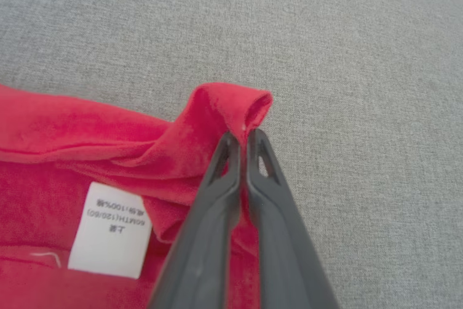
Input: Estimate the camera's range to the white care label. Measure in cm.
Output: 11.5 cm.
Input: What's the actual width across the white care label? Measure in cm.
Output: 2.6 cm.
